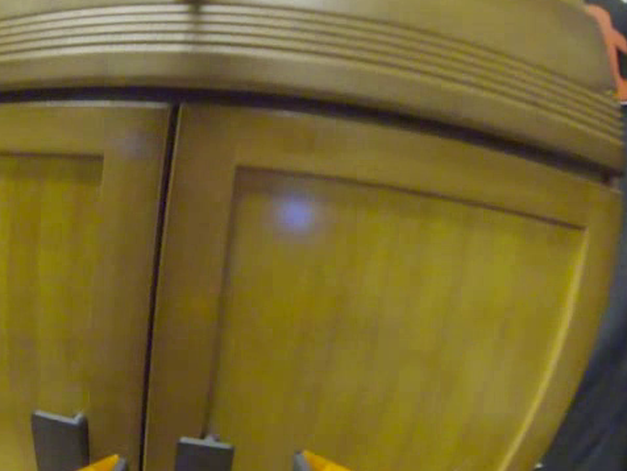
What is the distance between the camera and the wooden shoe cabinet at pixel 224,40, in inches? ~7.7 inches.
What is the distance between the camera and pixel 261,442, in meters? ~0.227 meters.
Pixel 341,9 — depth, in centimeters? ~20.3 centimeters.
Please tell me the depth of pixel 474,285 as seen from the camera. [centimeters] ~23.1 centimeters.
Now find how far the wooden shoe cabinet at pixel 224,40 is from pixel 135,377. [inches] ~8.6 inches.
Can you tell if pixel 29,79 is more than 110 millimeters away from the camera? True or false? True.
